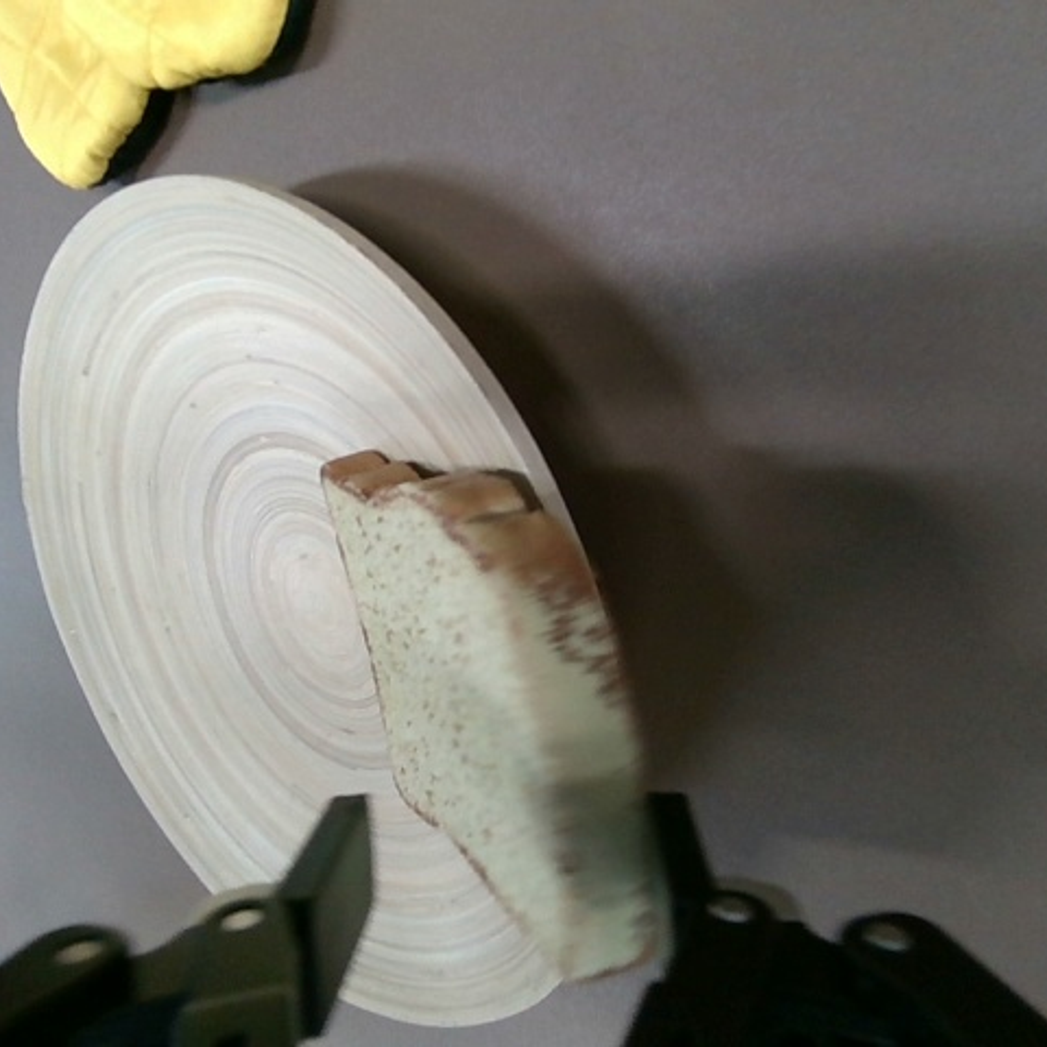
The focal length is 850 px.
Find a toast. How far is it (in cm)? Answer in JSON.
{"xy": [478, 679], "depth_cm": 18.2}
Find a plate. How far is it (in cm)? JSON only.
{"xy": [188, 478], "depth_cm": 32.8}
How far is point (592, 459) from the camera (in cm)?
24.3
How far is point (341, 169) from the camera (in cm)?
26.5
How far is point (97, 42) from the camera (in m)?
0.265
